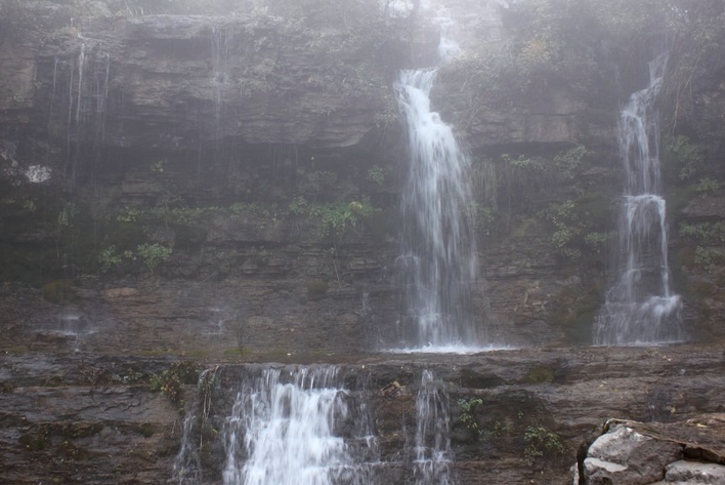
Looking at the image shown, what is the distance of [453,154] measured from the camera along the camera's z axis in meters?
15.7

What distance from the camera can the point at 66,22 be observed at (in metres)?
14.5

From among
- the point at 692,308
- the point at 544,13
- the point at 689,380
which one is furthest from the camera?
the point at 544,13

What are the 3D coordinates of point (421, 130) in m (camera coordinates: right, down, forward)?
(1.38, -2.65, 15.74)

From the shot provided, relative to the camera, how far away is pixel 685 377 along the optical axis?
977 cm

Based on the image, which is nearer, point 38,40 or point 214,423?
point 214,423

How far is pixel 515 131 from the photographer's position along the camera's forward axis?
51.4 ft

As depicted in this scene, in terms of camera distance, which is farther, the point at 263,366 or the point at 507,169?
the point at 507,169

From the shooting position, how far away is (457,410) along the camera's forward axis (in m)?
9.84

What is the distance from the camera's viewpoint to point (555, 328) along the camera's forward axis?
1412cm

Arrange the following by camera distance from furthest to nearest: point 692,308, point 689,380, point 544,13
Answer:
point 544,13 > point 692,308 > point 689,380

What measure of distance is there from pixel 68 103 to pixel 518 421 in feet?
36.2

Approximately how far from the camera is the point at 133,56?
14270 mm

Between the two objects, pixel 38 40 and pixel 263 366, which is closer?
pixel 263 366

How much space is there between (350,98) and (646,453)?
11.1 metres

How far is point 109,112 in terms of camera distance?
14.2 metres

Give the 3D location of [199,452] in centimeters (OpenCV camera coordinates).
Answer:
(-236, 302, 968)

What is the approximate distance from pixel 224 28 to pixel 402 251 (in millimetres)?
6561

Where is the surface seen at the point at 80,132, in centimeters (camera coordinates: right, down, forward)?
(-621, -241, 1420)

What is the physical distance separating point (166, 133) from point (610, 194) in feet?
33.0

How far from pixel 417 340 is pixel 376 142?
4563mm

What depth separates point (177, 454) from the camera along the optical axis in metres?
9.64

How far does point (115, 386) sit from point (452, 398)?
198 inches
